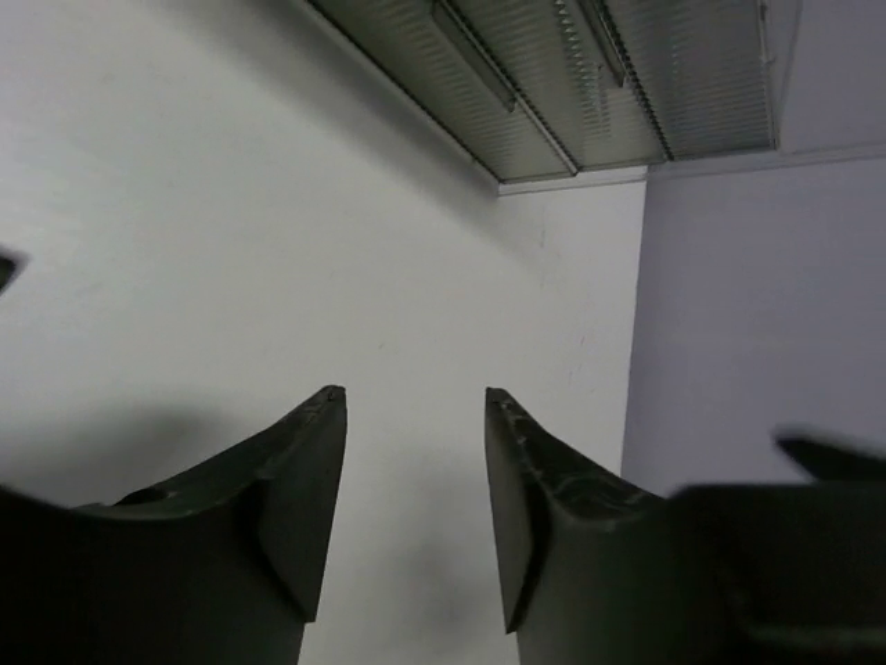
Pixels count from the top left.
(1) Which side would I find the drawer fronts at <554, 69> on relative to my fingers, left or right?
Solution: Right
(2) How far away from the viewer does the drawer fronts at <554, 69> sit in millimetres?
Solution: 228 mm
